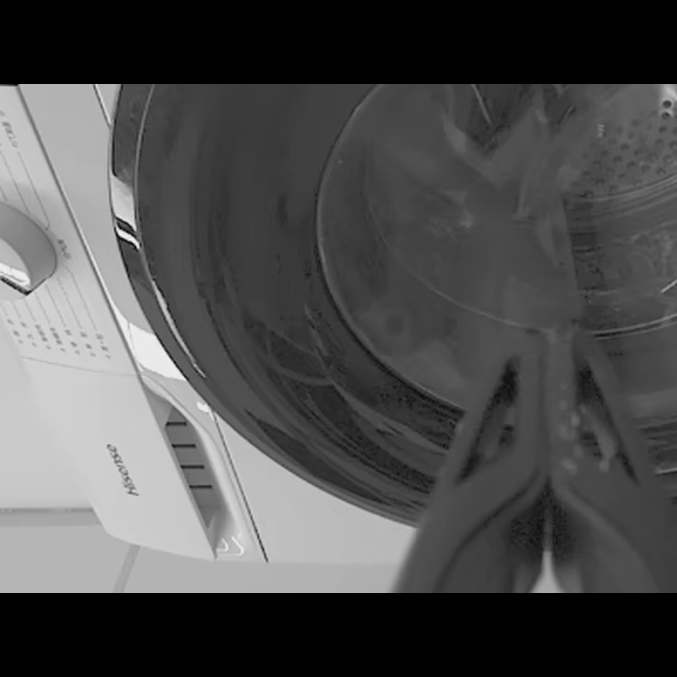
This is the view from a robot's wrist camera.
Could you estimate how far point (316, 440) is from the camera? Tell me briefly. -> Roughly 52.4 cm.
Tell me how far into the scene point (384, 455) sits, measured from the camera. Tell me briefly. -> Around 53.4 cm.
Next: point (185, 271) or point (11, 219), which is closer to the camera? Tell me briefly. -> Closer: point (185, 271)
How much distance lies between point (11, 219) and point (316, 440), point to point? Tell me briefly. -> The distance is about 21.0 cm.
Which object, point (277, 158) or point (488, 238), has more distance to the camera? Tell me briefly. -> Point (488, 238), I'd say.
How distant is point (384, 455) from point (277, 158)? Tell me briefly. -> Best guess: 21.6 cm.
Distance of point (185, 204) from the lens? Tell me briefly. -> The camera is 41.1 cm from point (185, 204).
